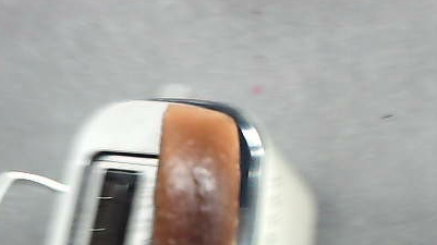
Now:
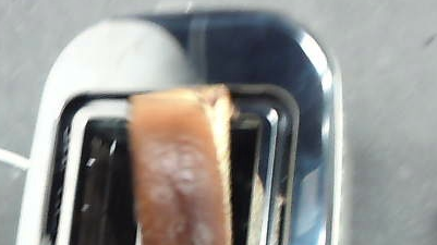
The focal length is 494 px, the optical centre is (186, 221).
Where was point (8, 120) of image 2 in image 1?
[59, 156]
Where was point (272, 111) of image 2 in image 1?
hidden
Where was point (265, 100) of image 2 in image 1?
hidden
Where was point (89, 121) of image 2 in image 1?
[108, 169]
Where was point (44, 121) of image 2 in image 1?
[75, 169]
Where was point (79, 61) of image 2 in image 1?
[102, 130]
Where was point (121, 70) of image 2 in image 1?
[129, 138]
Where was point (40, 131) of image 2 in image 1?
[73, 175]
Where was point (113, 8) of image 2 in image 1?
[147, 74]
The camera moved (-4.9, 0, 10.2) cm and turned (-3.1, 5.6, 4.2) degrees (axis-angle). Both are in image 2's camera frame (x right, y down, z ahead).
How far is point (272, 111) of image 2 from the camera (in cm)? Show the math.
In image 1: hidden, so can't triangulate
Estimated depth ~ 21.6 cm
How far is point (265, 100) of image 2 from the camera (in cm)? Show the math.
In image 1: hidden, so can't triangulate
Estimated depth ~ 21.8 cm
